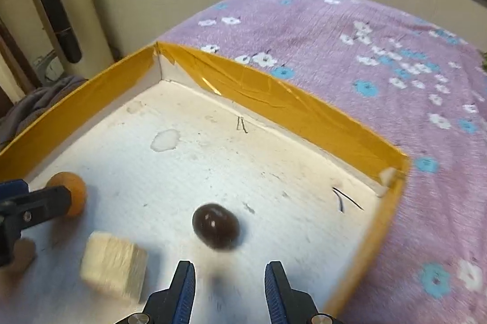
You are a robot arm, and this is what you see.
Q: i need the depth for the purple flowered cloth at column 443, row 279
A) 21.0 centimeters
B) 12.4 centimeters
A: B) 12.4 centimeters
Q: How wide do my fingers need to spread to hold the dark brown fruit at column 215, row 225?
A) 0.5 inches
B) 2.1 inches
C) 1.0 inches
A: C) 1.0 inches
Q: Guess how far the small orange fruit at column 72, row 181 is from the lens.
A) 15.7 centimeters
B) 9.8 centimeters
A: A) 15.7 centimeters
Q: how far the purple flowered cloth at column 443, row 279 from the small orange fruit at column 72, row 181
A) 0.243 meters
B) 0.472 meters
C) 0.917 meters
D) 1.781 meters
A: A) 0.243 meters
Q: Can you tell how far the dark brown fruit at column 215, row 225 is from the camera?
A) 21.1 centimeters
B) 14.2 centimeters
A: B) 14.2 centimeters
